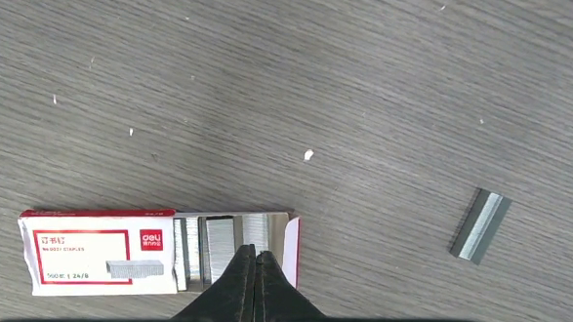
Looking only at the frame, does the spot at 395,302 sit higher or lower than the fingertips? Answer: lower
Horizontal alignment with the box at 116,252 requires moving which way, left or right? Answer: left
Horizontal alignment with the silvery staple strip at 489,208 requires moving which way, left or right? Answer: right
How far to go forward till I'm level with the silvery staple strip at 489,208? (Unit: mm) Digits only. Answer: 40
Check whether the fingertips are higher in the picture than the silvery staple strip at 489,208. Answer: no
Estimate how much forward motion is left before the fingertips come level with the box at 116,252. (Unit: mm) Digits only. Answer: 15
